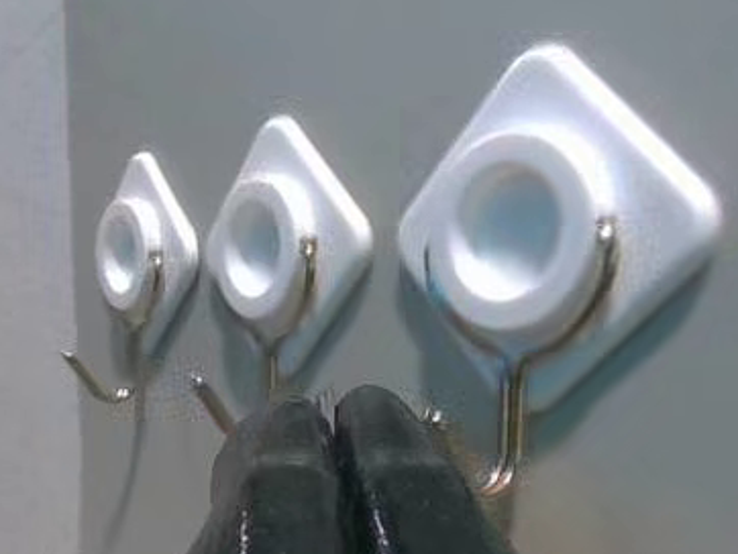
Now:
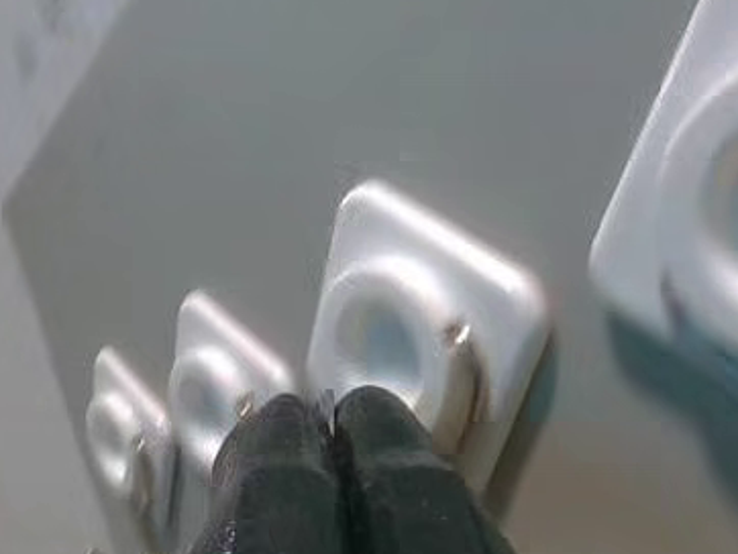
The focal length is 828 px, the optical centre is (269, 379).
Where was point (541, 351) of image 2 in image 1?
[692, 272]
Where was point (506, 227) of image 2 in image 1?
[705, 133]
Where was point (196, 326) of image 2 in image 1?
[276, 150]
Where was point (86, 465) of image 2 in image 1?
[77, 267]
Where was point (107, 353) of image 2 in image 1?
[146, 156]
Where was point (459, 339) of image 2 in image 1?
[604, 233]
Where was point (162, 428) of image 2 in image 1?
[189, 251]
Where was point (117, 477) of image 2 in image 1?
[117, 288]
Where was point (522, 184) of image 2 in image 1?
out of view
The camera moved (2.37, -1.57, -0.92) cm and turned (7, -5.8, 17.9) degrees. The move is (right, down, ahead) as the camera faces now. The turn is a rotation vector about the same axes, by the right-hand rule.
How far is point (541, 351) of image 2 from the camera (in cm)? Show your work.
Match in image 1: (692, 272)
Lens distortion: small
Corrected for the turn = (692, 272) rotated by (-7, 5.8, -17.9) degrees = (752, 227)
Shift in x = 752 - 541 = 211 px
Pixels from centre = 752 - 269 = 483 px
Depth = (focal length * move right - pixels from centre * move ahead) / shift = (828 * 2.37 - 483 * (-0.92)) / 211 = (1962.36 - (-444.36)) / 211 = 2406.72 / 211 = 11.4 cm
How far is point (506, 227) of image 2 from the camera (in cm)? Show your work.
Match in image 1: (705, 133)
Lens distortion: small
Corrected for the turn = (705, 133) rotated by (-7, 5.8, -17.9) degrees = (712, 93)
Shift in x = 712 - 506 = 206 px
Pixels from centre = 712 - 269 = 443 px
Depth = (focal length * move right - pixels from centre * move ahead) / shift = (828 * 2.37 - 443 * (-0.92)) / 206 = (1962.36 - (-407.56)) / 206 = 2369.92 / 206 = 11.5 cm
